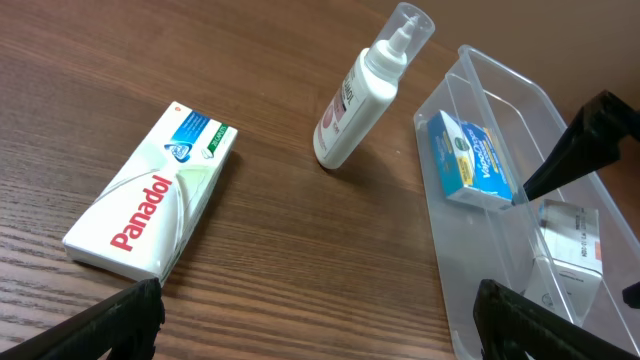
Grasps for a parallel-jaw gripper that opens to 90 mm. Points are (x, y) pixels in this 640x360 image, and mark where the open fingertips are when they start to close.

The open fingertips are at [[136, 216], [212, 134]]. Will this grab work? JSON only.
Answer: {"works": false, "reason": "finger_hits_object"}

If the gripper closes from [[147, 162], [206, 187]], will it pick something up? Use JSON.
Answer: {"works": false, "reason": "too_narrow"}

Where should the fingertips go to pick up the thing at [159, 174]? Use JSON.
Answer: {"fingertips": [[110, 168], [220, 214]]}

